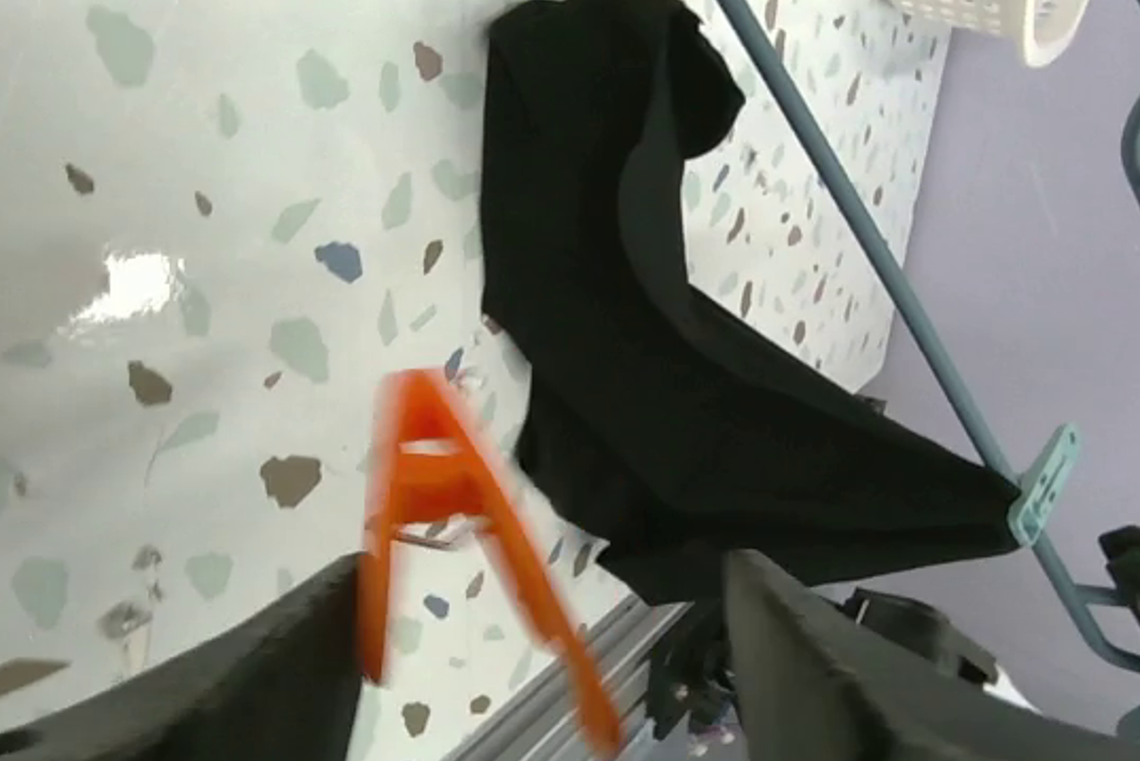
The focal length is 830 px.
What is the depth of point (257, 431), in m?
0.20
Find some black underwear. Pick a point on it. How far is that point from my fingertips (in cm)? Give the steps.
Where the fingertips would meet: pixel (552, 563), depth ~ 14.8 cm
Black underwear: pixel (649, 357), depth ~ 27.0 cm
Forward = object depth - fingertip depth = 27.0 - 14.8 = 12.2 cm
Right of the fingertips ~ 2.5 cm
Down from the fingertips ~ -4.7 cm
Straight-line distance = sqrt(forward**2 + right**2 + down**2) = sqrt(12.2**2 + 2.5**2 + (-4.7)**2) = 13.3 cm
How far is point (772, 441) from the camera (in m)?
0.28
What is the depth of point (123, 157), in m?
0.16
